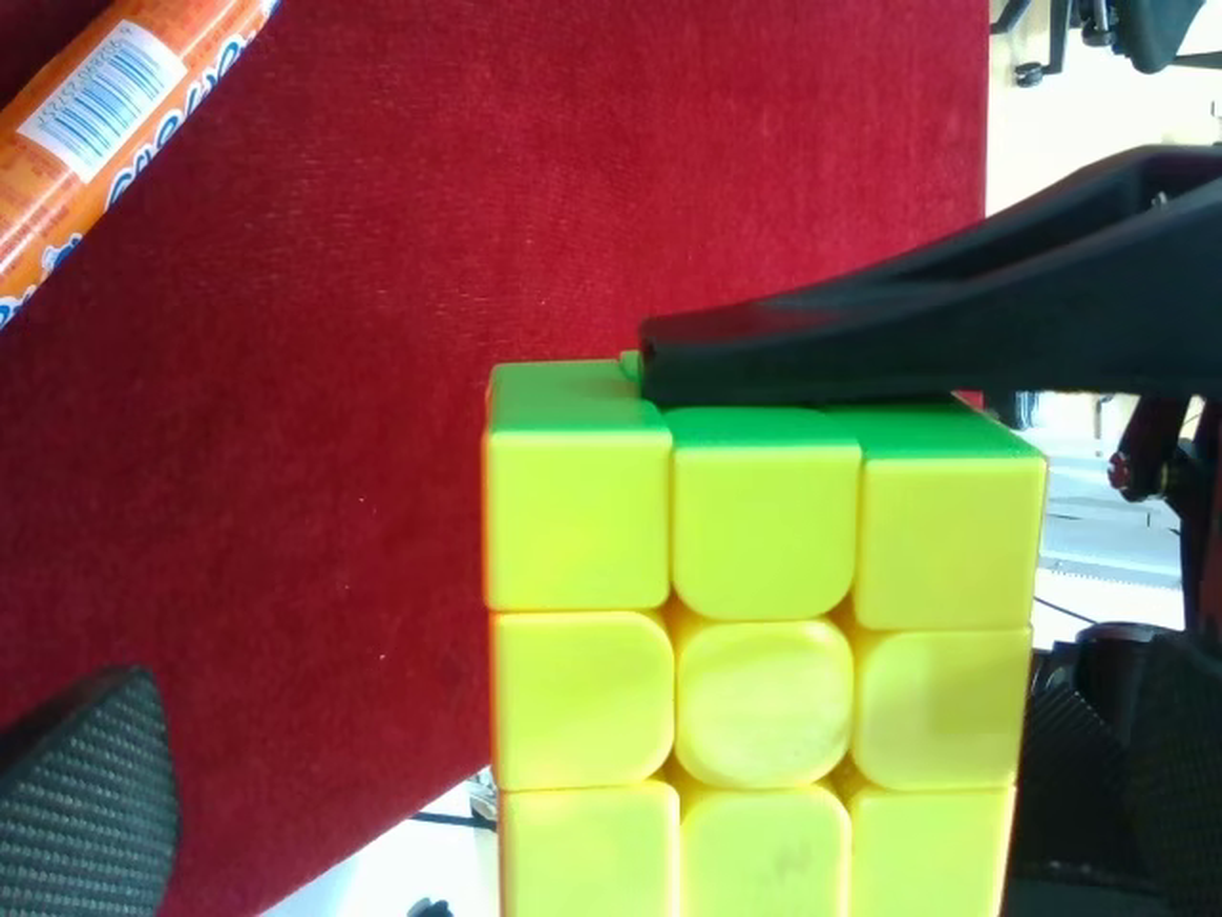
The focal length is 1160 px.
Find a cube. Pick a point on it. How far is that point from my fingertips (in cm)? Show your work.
Where the fingertips would meet: at (652, 731), depth ≈ 12.0 cm
Cube: at (583, 679), depth ≈ 12.4 cm
Forward = object depth - fingertip depth = 12.4 - 12.0 = 0.4 cm
Right of the fingertips ≈ -0.7 cm
Down from the fingertips ≈ -0.5 cm
Distance = sqrt(forward^2 + right^2 + down^2) = sqrt(0.4^2 + (-0.7)^2 + (-0.5)^2) = 0.9 cm
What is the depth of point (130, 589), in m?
0.319
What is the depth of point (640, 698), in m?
0.126
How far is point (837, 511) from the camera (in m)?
0.122
